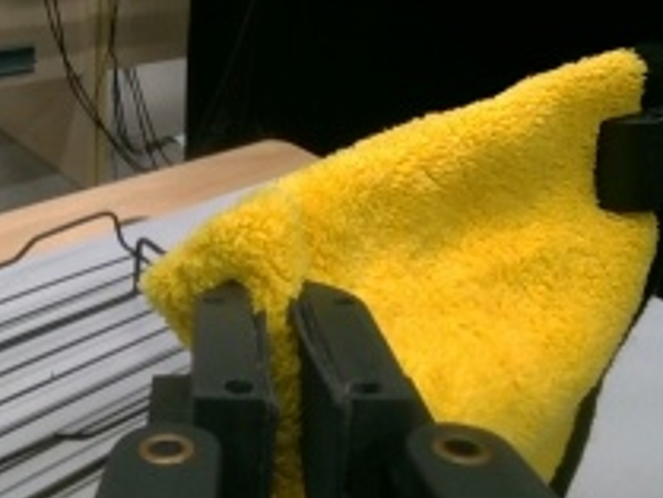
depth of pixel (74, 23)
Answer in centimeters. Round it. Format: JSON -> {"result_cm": 154}
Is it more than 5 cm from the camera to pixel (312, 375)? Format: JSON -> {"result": true}
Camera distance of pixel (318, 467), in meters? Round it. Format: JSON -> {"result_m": 0.08}
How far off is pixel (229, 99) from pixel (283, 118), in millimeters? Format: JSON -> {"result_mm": 168}
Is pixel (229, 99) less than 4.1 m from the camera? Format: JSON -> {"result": true}
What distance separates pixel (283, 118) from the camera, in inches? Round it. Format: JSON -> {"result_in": 64}
